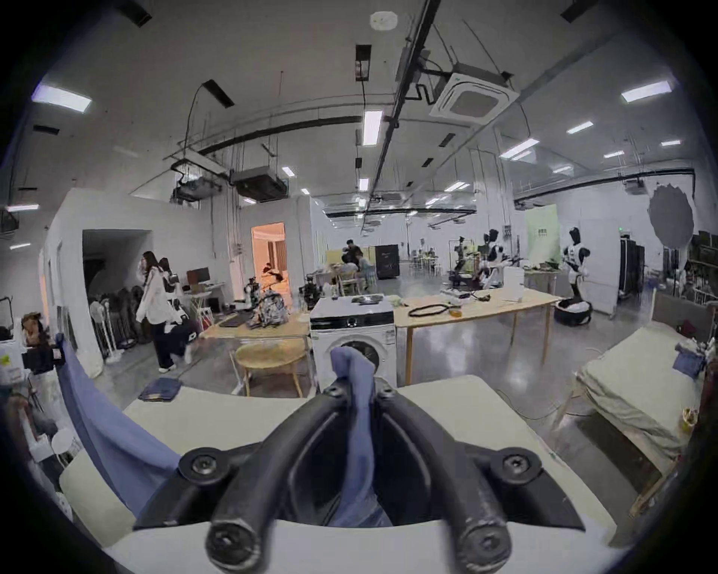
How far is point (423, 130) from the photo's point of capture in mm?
5214

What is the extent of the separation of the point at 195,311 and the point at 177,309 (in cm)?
67.0

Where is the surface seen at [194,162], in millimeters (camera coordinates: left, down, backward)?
(3210, -2429, -2840)

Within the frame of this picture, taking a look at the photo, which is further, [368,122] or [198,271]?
[198,271]

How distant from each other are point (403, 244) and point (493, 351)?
587.4 cm

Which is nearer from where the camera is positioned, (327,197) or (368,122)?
(368,122)

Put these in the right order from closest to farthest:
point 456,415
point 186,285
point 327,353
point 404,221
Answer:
1. point 456,415
2. point 327,353
3. point 186,285
4. point 404,221

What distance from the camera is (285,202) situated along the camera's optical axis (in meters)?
5.825

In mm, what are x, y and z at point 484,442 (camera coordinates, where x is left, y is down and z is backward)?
(-457, 566, -547)

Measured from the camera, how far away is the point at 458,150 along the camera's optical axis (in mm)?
5058

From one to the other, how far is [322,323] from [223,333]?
2.771ft

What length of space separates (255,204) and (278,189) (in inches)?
44.76

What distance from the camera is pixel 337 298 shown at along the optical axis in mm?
1875

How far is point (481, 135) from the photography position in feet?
15.393

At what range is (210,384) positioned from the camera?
1822mm

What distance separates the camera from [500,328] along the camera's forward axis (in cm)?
282.0

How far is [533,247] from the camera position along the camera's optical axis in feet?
12.166

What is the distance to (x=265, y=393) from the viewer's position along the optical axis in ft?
5.754

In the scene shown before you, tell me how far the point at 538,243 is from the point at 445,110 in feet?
11.296

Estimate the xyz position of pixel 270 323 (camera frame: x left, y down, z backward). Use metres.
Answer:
(0.703, 0.292, -1.591)

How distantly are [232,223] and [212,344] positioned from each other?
393.6 cm

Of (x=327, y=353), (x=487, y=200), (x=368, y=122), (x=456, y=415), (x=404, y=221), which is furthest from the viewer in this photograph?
(x=404, y=221)
